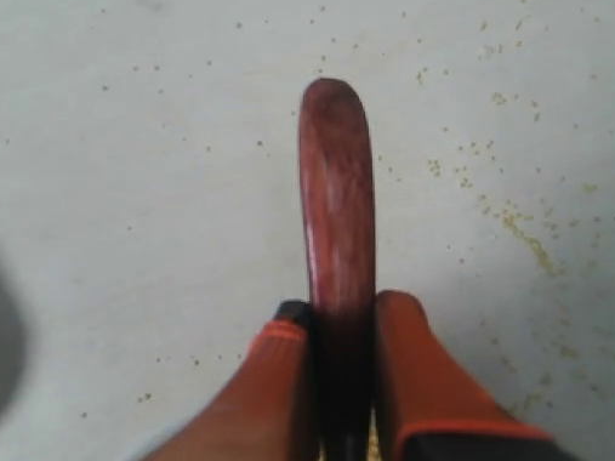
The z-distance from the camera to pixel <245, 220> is 19.9 centimetres.
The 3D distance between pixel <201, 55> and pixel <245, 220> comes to 6.0 centimetres.
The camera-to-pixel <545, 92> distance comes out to 19.5 centimetres.
